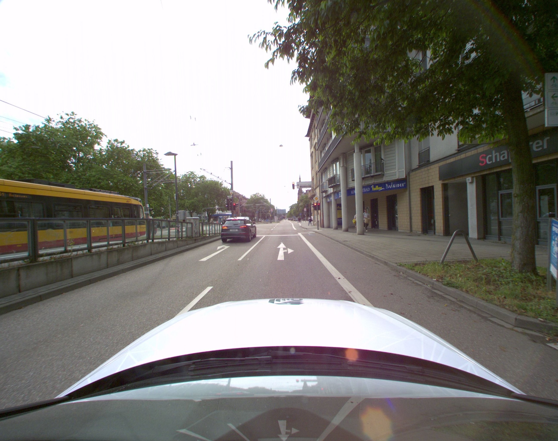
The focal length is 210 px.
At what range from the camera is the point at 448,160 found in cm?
1123

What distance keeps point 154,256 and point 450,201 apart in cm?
1508

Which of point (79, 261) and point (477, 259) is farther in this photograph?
point (477, 259)

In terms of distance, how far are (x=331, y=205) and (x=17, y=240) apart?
24570 mm

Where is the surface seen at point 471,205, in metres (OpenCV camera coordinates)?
(9.13, -0.64, 10.08)

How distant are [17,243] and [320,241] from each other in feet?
45.7

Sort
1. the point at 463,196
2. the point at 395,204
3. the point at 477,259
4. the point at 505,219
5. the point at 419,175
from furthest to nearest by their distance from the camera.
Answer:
the point at 395,204 > the point at 419,175 > the point at 463,196 > the point at 505,219 > the point at 477,259

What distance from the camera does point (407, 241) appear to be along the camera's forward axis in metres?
10.6

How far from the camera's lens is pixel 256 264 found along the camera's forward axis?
272 inches

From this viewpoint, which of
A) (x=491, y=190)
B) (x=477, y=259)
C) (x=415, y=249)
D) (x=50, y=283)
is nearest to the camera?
(x=50, y=283)

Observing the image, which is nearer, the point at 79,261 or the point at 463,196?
the point at 79,261

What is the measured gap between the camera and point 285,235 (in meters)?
17.6

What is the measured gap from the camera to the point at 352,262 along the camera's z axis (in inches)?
273

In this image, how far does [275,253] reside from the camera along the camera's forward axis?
9.07 meters

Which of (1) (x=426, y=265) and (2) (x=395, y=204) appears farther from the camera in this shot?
(2) (x=395, y=204)

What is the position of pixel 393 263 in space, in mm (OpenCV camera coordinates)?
(3248, 1295, 6137)

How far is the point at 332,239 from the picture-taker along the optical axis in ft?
44.4

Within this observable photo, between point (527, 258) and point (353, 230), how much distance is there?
47.8 feet

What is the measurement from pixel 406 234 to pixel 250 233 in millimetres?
10191

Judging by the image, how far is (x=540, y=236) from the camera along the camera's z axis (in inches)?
340

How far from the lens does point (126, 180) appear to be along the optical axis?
119 ft

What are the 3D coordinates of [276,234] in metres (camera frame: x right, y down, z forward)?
(-0.60, 1.35, 19.17)

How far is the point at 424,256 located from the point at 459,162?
6.76 m
